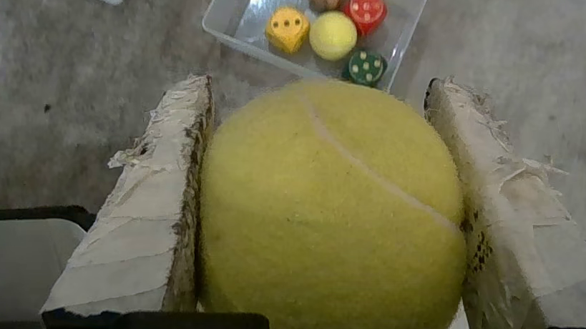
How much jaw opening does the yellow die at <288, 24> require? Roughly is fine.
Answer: 2 inches
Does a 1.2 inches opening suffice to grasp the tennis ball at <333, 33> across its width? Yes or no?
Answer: no
